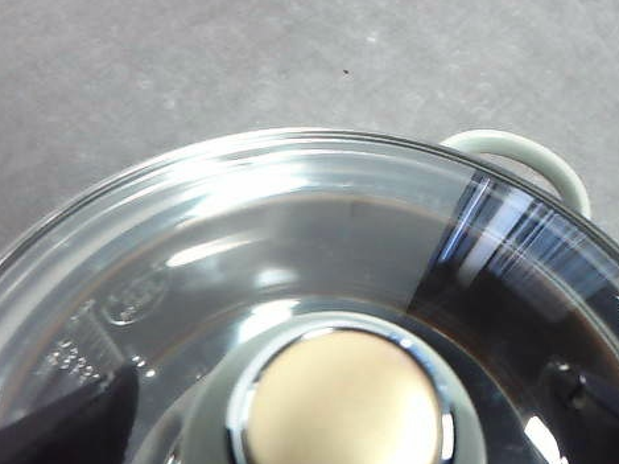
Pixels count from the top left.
- The surface at 503,175 is how far from the camera?
- Roughly 221 mm
- How far is the surface at 165,402 from where the picture was taken?
- Roughly 248 mm
- What is the depth value of the surface at 199,348?
- Roughly 246 mm
- Tell me which of the surface at 557,275 and the surface at 221,422 is more distant from the lens.
- The surface at 557,275
